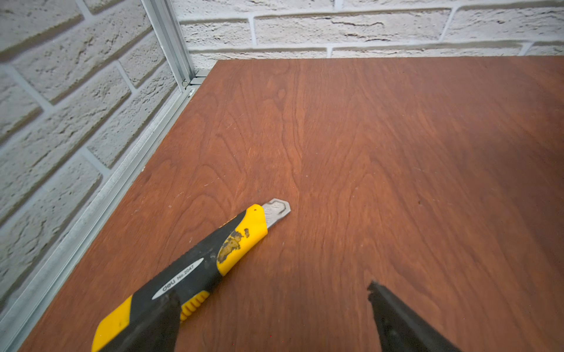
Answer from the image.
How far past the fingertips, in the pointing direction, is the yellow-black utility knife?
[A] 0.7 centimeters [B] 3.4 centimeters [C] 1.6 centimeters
[B]

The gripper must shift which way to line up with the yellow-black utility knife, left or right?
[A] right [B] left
[B]

